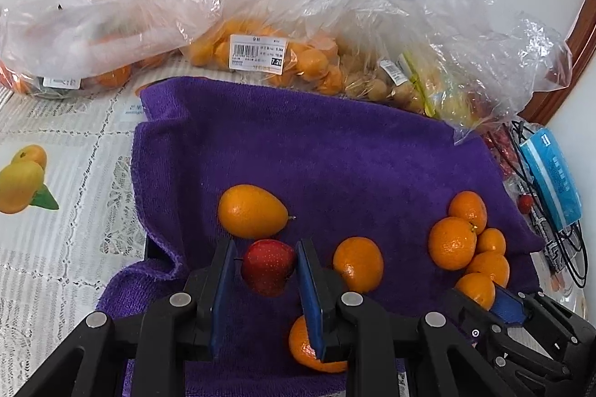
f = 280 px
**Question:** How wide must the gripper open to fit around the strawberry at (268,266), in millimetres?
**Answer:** 20 millimetres

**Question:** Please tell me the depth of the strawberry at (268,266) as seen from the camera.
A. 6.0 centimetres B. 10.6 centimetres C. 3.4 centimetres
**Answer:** B.

